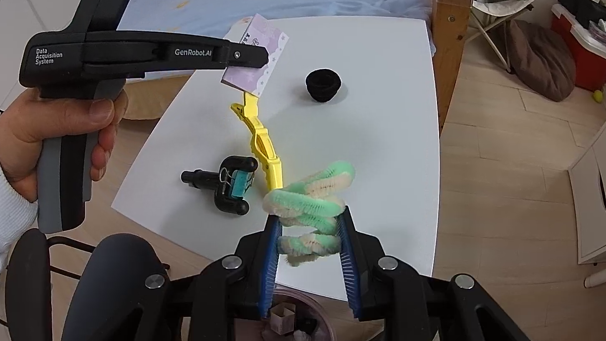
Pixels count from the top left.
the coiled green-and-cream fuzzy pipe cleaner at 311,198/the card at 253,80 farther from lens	the card
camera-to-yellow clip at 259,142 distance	22 cm
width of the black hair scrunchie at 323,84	4 cm
